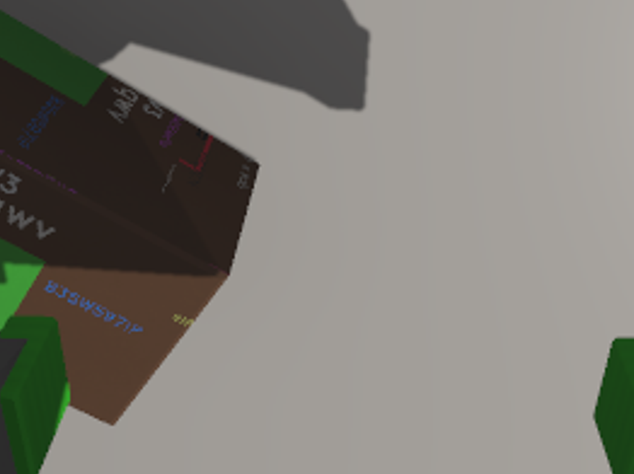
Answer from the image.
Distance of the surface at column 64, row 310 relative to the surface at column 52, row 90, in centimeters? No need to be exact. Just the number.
3

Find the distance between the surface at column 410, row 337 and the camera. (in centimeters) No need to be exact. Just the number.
17

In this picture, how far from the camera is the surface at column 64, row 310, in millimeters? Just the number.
126

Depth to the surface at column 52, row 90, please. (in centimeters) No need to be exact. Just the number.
13

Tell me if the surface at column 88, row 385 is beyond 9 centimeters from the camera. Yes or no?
yes

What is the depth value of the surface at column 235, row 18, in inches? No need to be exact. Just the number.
5

